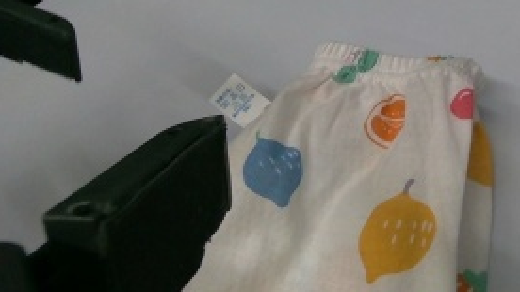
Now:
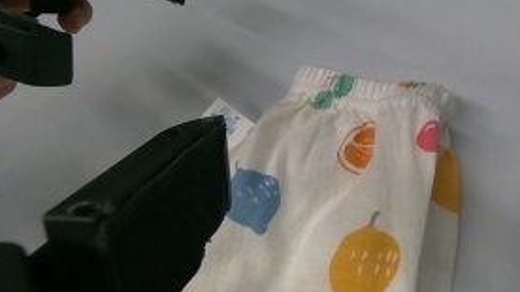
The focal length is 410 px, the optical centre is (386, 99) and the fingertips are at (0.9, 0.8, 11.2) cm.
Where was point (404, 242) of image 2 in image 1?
[441, 210]
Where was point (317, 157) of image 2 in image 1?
[342, 129]
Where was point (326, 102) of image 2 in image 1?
[350, 76]
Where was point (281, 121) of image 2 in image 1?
[303, 94]
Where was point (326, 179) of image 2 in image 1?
[352, 152]
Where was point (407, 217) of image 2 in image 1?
[444, 184]
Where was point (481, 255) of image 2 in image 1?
[517, 227]
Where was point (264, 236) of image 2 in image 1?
[286, 210]
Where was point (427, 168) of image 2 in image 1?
[463, 134]
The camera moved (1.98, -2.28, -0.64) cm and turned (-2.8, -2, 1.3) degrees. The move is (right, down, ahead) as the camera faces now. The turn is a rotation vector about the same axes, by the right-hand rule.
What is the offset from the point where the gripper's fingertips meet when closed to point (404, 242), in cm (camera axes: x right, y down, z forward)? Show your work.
In image 1: (441, 210)
Lens distortion: small
Without the rotation = (441, 210) rotated by (2.8, 2, -1.3) degrees = (457, 188)
Disparity in y = 188 - 242 = -54 px
Pixels from centre = 188 - 99 = 89 px
Depth = (focal length * move down - pixels from centre * move ahead) / disparity = (410 * (-2.28) - 89 * (-0.64)) / (-54) = (-934.8 - (-56.96)) / (-54) = -877.84 / (-54) = 16.3 cm
Right of the camera = (x - centre x) * depth / focal length = (404 - 386) * 16.3 / 410 = 0.7 cm
Down from the camera = (y - centre y) * depth / focal length = (242 - 99) * 16.3 / 410 = 5.7 cm
Offset = (right, down, depth) - fingertips = (0.7, 5.7, 16.3) - (0.9, 0.8, 11.2) = (-0.2, 4.9, 5.1) cm
Would the fingertips close on that exact spot? no
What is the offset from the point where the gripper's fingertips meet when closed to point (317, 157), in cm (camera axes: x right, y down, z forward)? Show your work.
In image 1: (342, 129)
Lens distortion: small
Without the rotation = (342, 129) rotated by (2.8, 2, -1.3) degrees = (357, 110)
Disparity in y = 110 - 157 = -47 px
Pixels from centre = 110 - 99 = 11 px
Depth = (focal length * move down - pixels from centre * move ahead) / disparity = (410 * (-2.28) - 11 * (-0.64)) / (-47) = (-934.8 - (-7.04)) / (-47) = -927.76 / (-47) = 19.7 cm
Right of the camera = (x - centre x) * depth / focal length = (317 - 386) * 19.7 / 410 = -3.3 cm
Down from the camera = (y - centre y) * depth / focal length = (157 - 99) * 19.7 / 410 = 2.8 cm
Offset = (right, down, depth) - fingertips = (-3.3, 2.8, 19.7) - (0.9, 0.8, 11.2) = (-4.2, 2.0, 8.5) cm
Would the fingertips close on that exact spot? no
